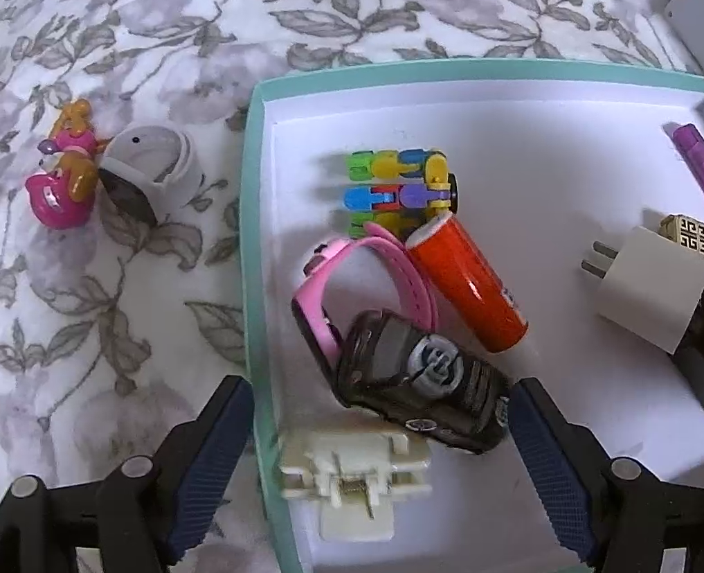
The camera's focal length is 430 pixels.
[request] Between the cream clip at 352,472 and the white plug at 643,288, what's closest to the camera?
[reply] The cream clip
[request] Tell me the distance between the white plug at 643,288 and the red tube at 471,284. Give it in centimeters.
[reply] Approx. 7.5cm
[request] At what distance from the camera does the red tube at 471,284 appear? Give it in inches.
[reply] Approx. 5.6in
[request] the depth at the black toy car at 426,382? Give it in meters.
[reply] Approx. 0.124m
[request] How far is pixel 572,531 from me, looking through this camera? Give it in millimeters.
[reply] Approx. 64mm
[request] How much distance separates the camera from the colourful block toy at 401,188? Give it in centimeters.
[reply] Approx. 15.4cm
